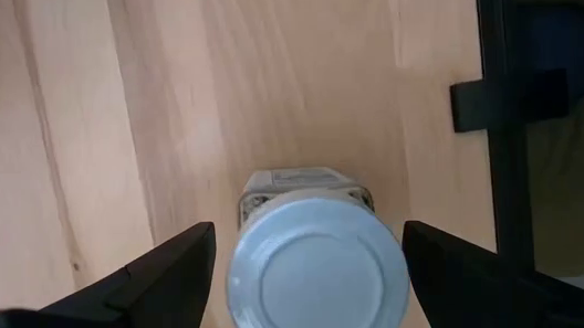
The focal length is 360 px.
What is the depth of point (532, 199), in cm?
19.6
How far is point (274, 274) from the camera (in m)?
0.085
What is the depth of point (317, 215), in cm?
8.5
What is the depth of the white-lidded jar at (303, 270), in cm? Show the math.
Physical size ~ 4.2 cm
Opposite edges: (229, 270), (406, 270)
Apparent size = 406 - 229 = 177 px
Distance = focal length * physical size / apparent size = 360 * 4.2 / 177 = 8.5 cm
